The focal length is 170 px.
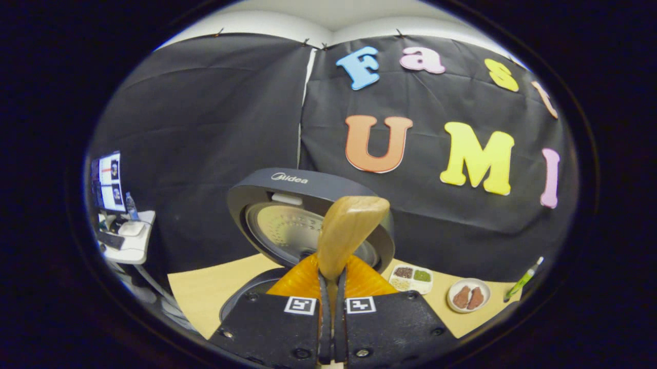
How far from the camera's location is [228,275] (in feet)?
1.252

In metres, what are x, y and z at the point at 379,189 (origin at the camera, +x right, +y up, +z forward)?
(0.220, -0.007, 0.702)

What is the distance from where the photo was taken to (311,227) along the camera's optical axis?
20.7 cm

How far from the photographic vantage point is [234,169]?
36.00 inches

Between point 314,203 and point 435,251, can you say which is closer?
point 314,203

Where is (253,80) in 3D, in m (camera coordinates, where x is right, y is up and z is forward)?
(-0.469, 0.761, 0.724)

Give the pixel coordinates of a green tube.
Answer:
[523, 279]

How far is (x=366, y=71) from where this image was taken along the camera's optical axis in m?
0.600

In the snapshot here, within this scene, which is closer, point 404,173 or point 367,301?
point 367,301

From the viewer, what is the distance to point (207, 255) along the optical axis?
2.692ft

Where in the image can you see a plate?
(468, 295)

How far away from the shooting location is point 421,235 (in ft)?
1.990

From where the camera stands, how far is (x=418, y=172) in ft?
1.990

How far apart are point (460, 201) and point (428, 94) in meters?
0.542

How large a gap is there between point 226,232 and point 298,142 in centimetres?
84.7

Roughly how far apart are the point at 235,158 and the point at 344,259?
1.030 m

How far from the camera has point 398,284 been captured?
1.334ft

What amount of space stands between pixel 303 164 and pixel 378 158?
0.378 m
